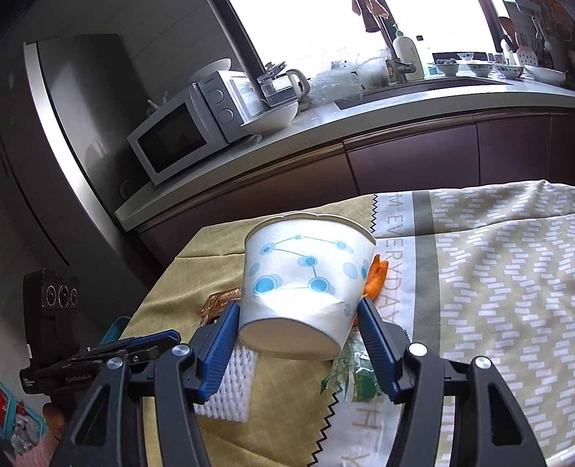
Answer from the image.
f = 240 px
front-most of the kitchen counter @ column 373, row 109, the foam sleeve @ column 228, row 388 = The foam sleeve
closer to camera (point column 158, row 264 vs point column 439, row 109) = Point column 439, row 109
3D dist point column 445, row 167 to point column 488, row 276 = 41.6 centimetres
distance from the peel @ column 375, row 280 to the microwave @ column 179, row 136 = 76.9 centimetres
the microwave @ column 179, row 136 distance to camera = 70.0 centimetres
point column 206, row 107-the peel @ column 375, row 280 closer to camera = The peel @ column 375, row 280
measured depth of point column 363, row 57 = 70.9 centimetres
